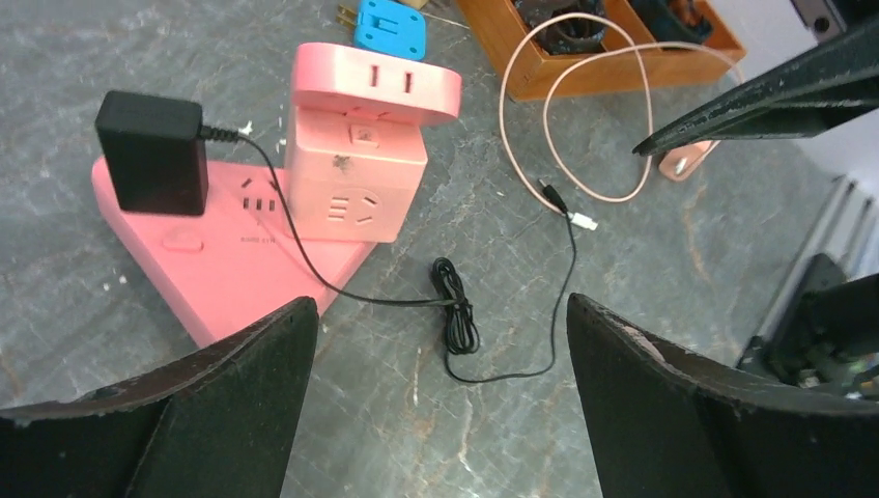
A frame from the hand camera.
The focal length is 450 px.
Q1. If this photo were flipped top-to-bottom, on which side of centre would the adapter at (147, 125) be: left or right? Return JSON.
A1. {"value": "left"}

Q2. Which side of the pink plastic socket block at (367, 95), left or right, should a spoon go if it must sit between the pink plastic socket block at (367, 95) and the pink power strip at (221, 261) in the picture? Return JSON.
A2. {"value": "left"}

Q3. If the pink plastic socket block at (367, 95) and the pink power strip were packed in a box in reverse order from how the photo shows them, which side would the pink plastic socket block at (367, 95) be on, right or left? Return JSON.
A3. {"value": "left"}

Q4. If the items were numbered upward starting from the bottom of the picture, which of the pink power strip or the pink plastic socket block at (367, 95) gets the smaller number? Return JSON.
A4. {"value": "the pink power strip"}

